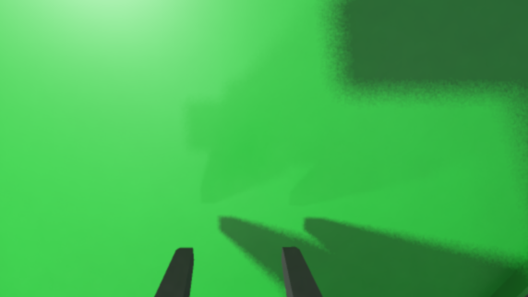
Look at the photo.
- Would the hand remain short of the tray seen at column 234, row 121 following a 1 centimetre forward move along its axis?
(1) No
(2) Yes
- 2
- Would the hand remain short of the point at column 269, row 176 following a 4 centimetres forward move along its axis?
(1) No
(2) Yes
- 1
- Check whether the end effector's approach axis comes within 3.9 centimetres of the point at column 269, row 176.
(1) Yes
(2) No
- 1
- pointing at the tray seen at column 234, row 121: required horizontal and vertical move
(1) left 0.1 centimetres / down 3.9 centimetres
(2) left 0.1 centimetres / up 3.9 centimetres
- 2
